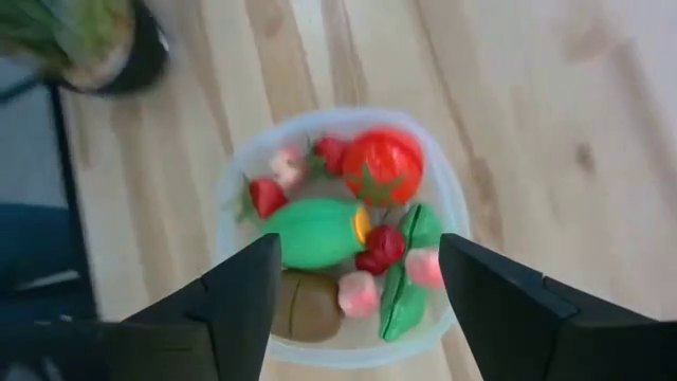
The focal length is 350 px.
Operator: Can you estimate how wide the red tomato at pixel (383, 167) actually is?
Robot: 0.054 metres
